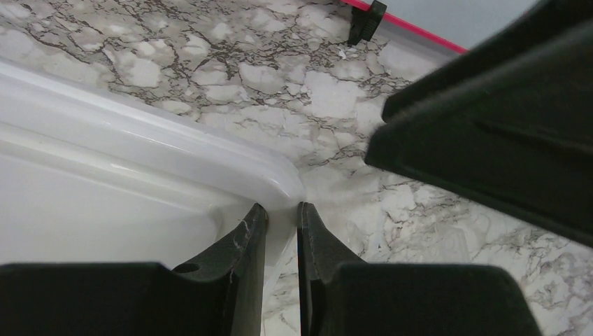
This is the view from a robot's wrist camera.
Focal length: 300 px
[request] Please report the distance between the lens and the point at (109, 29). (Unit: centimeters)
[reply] 21.4
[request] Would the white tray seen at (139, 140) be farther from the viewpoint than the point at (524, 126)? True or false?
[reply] true
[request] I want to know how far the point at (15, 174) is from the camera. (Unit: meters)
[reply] 0.132
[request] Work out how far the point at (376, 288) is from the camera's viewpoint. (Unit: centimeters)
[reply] 3.3
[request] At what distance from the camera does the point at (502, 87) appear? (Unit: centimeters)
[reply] 8.4
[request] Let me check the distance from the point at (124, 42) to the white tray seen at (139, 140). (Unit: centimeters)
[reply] 14.2
